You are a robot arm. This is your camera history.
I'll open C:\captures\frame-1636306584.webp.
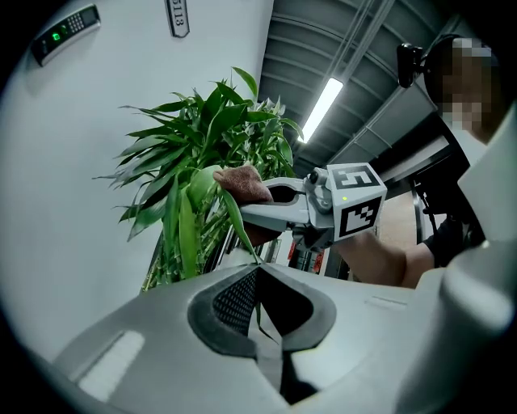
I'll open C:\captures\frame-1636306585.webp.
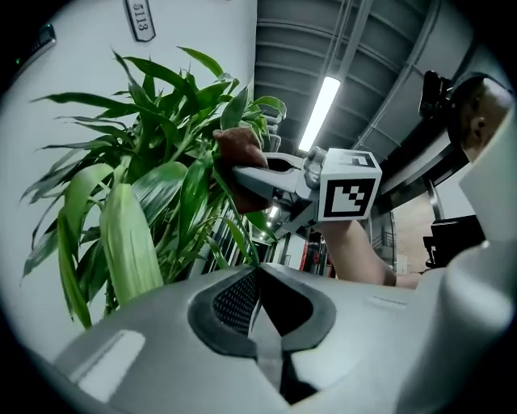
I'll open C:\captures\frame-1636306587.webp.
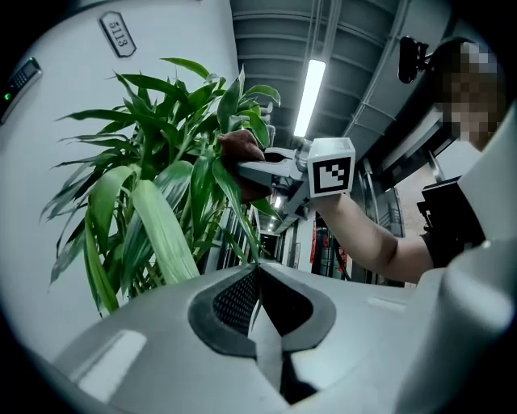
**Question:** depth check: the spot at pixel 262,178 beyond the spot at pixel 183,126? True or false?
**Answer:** False

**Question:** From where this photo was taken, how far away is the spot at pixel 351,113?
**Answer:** Approximately 140.3 cm

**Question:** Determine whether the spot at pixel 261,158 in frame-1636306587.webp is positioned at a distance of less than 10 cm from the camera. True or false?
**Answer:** False

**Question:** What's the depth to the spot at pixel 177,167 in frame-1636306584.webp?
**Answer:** Approximately 21.3 cm

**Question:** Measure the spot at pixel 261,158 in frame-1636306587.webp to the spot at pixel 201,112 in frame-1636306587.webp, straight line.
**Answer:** Approximately 21.9 cm

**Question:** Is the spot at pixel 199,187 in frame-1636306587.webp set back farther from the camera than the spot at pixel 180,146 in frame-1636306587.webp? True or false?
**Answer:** False

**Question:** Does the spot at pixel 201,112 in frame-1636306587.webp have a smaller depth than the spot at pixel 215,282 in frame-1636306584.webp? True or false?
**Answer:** False

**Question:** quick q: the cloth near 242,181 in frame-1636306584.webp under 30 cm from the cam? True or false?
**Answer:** True

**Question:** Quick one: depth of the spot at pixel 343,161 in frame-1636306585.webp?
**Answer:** Approximately 11.6 cm

